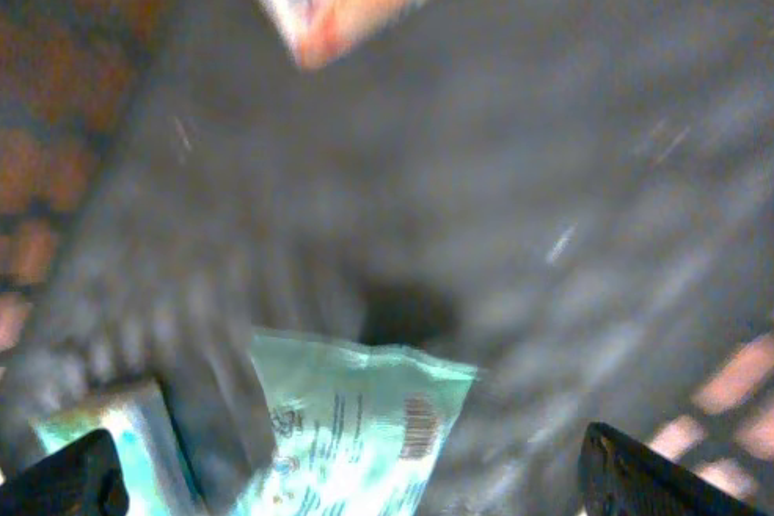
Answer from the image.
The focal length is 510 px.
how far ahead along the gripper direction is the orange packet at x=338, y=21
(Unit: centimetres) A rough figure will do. 14 cm.
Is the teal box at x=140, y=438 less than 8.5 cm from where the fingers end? No.
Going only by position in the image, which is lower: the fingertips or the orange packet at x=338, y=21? The fingertips.
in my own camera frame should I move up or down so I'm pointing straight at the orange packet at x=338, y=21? Up.
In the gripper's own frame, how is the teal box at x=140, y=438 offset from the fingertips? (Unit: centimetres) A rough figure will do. Left: 9 cm, down: 8 cm, forward: 9 cm.
